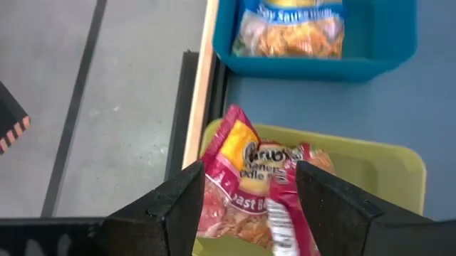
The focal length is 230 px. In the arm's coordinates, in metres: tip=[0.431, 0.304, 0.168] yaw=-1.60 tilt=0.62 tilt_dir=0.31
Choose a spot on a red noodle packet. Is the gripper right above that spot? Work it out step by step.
Red noodle packet: at (257, 192)
Spot straight below the gripper: (268, 176)
Error right in the image ≈ -0.011 m
Error up in the image ≈ -0.014 m
Image right, in the arm's axes = (cos(yaw), sin(yaw)) = (cos(-1.60), sin(-1.60)) = (-0.029, -1.000)
Image up, in the arm's axes = (-sin(yaw), cos(yaw)) = (1.000, -0.029)
Move = error right * image right + error up * image up = -0.011 * (-0.029, -1.000) + (-0.014) * (1.000, -0.029) = (-0.014, 0.011) m
Goal = tip + move = (0.431, 0.304) + (-0.014, 0.011) = (0.417, 0.315) m
Length of the move = sqrt((-0.014)^2 + 0.011^2) = 0.018 m
Lined up (within 0.02 m)? 0.018 < 0.02, so yes
